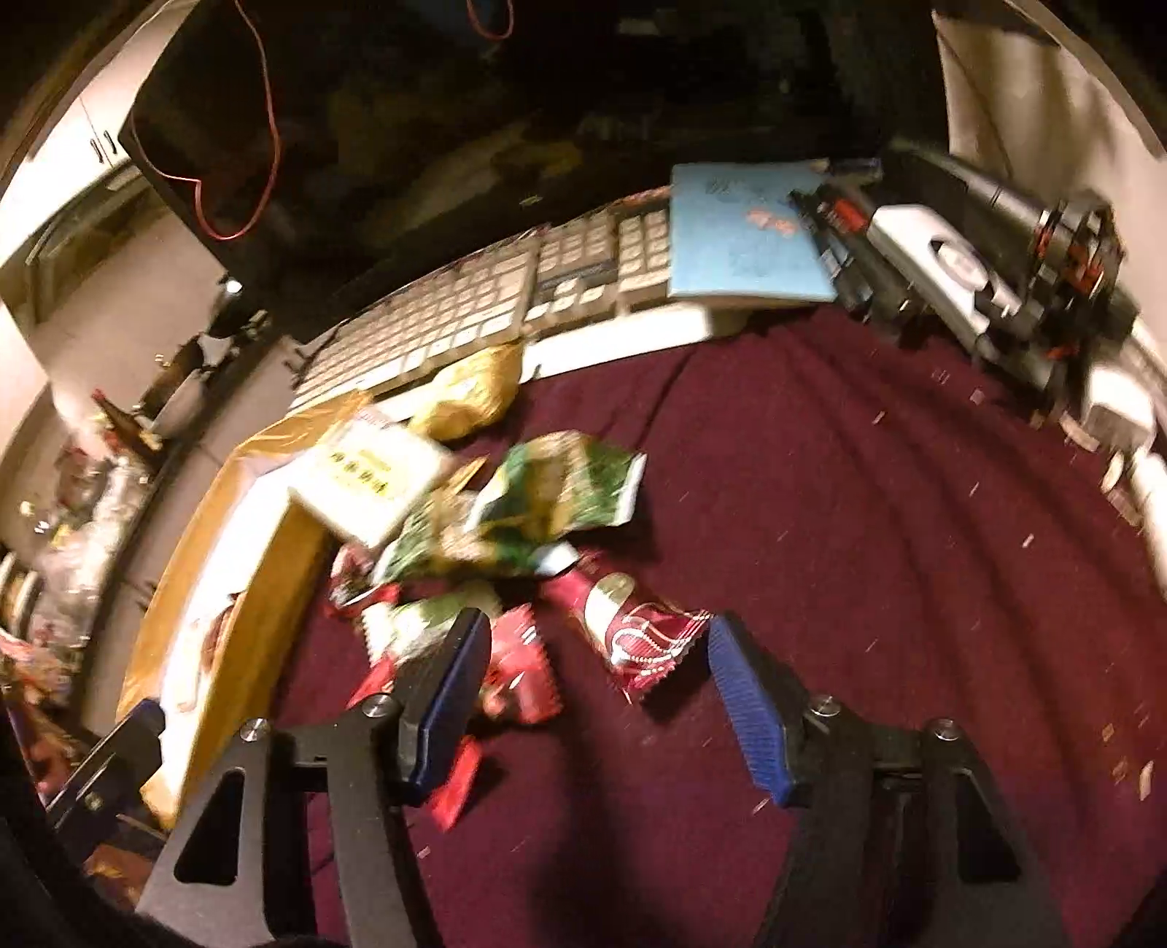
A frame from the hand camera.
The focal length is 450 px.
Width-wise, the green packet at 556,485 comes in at 5.1 cm.
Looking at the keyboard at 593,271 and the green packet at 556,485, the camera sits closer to the green packet.
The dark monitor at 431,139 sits 25.7 cm from the camera.
